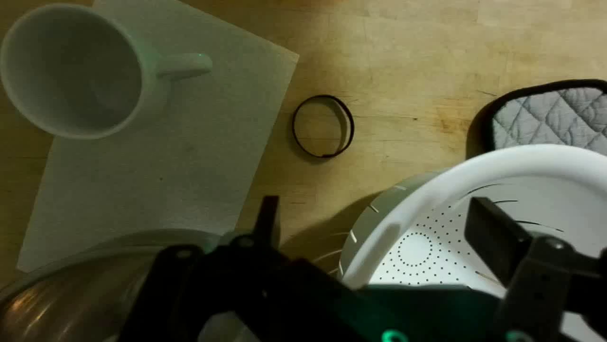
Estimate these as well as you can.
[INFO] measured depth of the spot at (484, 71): 35.9 centimeters.
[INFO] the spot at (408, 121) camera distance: 35.8 centimeters.
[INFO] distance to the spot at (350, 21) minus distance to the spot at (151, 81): 9.3 centimeters.
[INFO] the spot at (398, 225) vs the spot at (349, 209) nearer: The spot at (398, 225).
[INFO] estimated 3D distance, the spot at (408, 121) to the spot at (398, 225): 17.7 centimeters.
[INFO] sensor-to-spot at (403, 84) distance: 35.1 centimeters.
